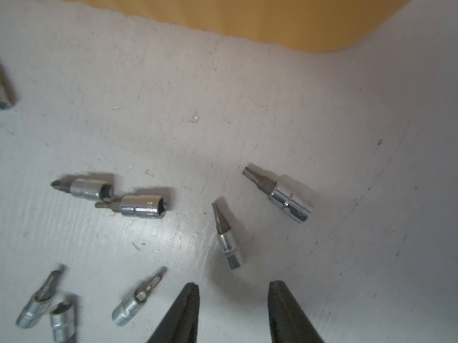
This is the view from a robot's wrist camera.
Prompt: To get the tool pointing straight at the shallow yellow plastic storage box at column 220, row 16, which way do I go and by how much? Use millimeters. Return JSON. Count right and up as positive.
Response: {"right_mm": -3, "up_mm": 109}

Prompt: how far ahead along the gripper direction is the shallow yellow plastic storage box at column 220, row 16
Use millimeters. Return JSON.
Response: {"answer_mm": 44}

